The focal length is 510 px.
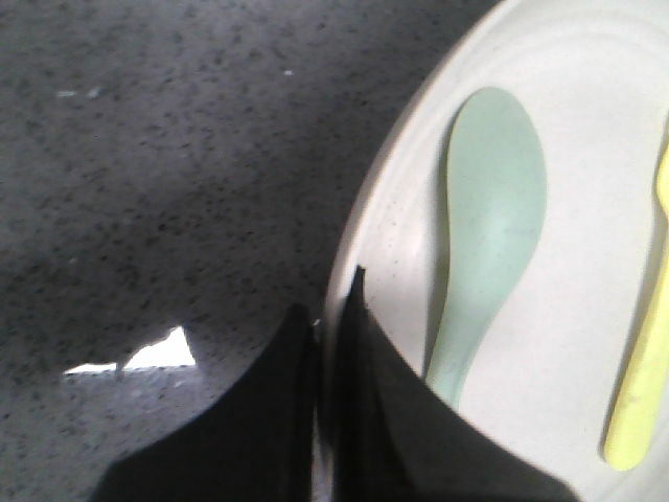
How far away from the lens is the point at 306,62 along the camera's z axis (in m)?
0.206

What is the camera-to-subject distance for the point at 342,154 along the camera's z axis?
213 mm

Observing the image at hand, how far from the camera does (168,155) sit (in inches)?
7.17

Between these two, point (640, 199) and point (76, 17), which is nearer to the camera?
point (76, 17)

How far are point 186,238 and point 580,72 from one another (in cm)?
14.7

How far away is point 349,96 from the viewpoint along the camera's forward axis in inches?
8.46

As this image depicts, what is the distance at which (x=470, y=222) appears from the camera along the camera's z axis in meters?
0.169

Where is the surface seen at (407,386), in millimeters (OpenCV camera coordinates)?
(12, 26, 84)

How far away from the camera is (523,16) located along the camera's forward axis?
14.8 centimetres

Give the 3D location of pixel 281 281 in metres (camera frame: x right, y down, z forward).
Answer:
(-0.021, 0.021, 0.202)

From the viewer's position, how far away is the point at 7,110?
0.526 ft

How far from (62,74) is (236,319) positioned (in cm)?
10.2

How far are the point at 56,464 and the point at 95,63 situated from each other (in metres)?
0.132

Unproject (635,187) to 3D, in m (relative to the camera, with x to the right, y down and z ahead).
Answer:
(0.115, -0.015, 0.199)

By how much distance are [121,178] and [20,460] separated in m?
0.095

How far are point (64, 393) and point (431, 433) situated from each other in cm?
14.3

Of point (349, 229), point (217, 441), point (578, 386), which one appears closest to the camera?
point (217, 441)

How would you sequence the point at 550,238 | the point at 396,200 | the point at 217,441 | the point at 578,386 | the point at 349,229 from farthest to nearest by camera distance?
the point at 578,386
the point at 550,238
the point at 396,200
the point at 349,229
the point at 217,441

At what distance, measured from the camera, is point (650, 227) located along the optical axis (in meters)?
0.207

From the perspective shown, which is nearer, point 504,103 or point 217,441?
point 217,441

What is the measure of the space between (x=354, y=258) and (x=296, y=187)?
9.1 centimetres

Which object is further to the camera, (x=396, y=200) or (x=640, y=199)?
(x=640, y=199)

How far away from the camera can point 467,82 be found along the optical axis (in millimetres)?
152
